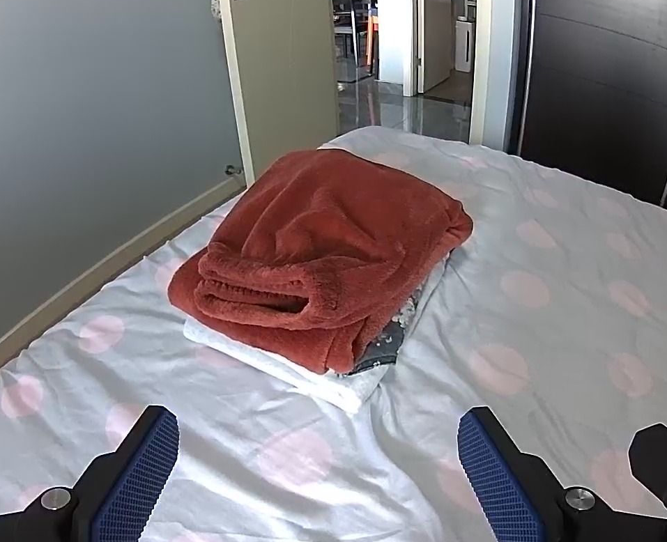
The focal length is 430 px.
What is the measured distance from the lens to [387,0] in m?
2.861

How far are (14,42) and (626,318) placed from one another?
156.0 centimetres

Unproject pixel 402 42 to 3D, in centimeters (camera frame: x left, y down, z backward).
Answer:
(-55.1, -179.1, -301.3)

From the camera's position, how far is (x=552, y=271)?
22.99 inches

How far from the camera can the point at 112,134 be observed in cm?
128.9

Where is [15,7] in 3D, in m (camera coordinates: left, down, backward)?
(0.898, -0.785, -0.808)

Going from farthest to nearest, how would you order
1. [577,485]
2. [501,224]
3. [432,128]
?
[432,128] > [501,224] > [577,485]

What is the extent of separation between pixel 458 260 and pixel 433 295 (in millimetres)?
90

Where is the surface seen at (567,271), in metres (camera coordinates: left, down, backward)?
(-0.353, -0.003, -0.582)

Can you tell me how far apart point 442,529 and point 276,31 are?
177.9cm

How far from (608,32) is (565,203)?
4.036 ft

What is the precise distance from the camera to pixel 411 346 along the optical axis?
0.489 metres

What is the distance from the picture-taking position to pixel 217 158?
67.83 inches

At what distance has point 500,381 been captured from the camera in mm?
438

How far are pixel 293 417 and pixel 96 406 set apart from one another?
0.238m

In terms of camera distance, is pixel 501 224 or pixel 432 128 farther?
pixel 432 128

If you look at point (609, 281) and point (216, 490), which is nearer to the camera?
point (216, 490)

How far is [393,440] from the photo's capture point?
398 mm

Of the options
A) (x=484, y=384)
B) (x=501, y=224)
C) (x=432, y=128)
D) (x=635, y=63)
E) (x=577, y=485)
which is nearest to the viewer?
(x=577, y=485)

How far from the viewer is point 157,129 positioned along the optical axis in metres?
1.427

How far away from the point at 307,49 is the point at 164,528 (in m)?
1.961

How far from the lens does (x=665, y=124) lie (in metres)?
1.317

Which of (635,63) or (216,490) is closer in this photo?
(216,490)
